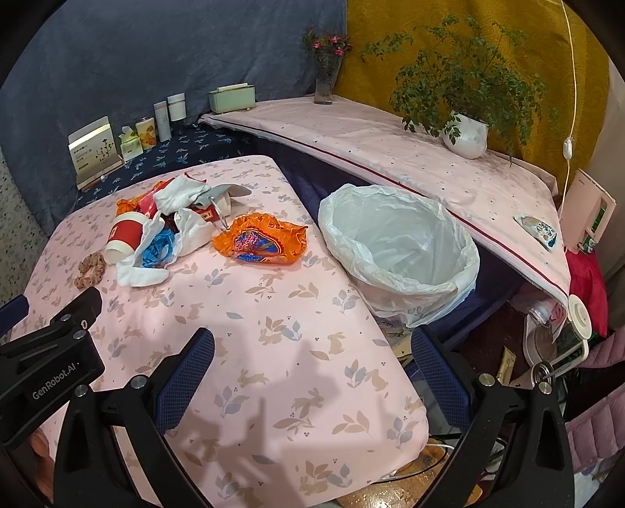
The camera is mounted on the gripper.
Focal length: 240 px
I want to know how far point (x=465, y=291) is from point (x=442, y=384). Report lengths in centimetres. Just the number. 25.7
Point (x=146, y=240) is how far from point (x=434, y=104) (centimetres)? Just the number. 80.5
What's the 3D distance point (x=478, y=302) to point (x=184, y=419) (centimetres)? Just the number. 73.1
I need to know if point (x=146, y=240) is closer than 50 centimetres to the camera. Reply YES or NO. YES
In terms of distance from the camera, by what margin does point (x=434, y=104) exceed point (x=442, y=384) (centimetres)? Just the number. 48.4
